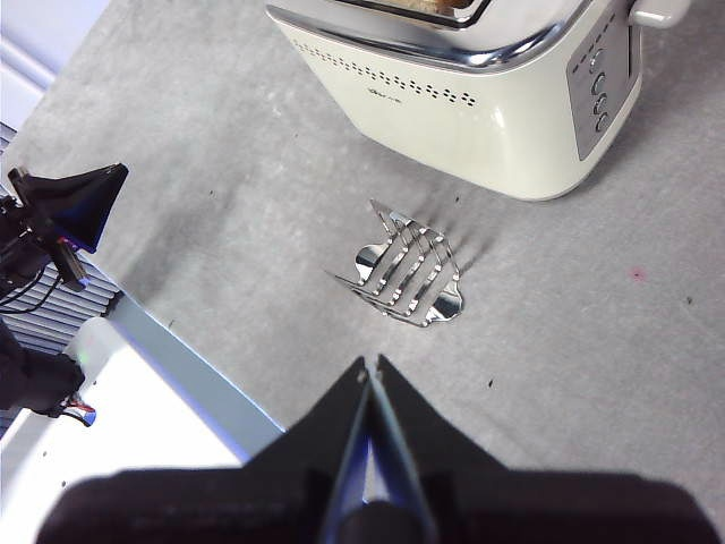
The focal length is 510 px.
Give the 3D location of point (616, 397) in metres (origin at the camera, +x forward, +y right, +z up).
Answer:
(0.349, 0.167, -0.086)

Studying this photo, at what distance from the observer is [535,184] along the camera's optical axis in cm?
37.7

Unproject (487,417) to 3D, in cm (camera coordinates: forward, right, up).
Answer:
(38.0, 8.6, -10.9)

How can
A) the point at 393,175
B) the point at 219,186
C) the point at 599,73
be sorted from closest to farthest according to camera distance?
the point at 599,73 → the point at 393,175 → the point at 219,186

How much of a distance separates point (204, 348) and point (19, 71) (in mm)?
1000

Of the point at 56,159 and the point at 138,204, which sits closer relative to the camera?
the point at 138,204

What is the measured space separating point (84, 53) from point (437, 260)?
0.738 m

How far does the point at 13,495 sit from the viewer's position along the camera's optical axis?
56.5 cm

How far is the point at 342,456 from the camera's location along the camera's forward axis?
82 mm

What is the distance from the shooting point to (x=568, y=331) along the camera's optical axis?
37.7 centimetres

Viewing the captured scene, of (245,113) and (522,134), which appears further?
(245,113)

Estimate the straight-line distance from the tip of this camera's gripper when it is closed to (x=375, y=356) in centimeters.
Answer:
31.4

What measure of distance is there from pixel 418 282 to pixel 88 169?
53.1 cm

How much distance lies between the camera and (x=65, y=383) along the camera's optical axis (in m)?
0.570

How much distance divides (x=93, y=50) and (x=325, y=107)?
504 mm

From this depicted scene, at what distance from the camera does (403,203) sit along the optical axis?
0.477m

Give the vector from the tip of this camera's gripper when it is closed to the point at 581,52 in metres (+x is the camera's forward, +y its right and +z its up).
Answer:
(0.163, 0.116, 0.151)

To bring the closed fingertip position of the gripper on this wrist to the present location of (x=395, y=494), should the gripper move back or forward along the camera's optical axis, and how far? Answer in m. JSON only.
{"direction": "back", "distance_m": 0.029}

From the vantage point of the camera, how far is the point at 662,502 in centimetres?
5.4

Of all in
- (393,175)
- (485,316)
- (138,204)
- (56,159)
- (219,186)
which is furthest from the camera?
(56,159)

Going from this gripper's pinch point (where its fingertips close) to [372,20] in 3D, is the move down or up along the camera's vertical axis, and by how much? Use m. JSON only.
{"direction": "up", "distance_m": 0.184}

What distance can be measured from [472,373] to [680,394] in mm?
137

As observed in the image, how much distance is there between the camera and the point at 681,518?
5.3cm

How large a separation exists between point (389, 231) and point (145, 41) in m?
0.555

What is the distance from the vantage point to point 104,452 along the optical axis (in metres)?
0.529

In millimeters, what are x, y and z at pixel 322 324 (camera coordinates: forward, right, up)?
(468, -45, -50)

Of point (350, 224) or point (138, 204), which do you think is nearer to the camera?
point (350, 224)
